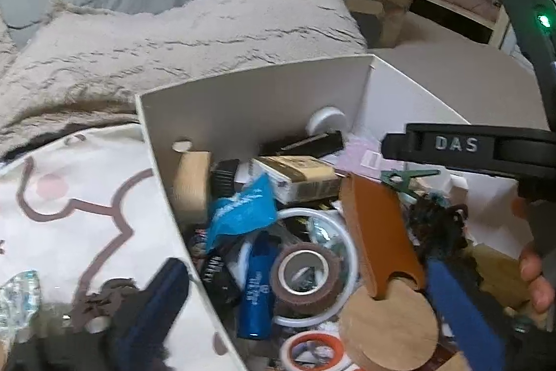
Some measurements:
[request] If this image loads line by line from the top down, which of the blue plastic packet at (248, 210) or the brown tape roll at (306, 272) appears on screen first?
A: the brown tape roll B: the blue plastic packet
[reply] B
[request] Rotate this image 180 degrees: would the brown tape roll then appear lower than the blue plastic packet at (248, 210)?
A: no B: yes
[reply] A
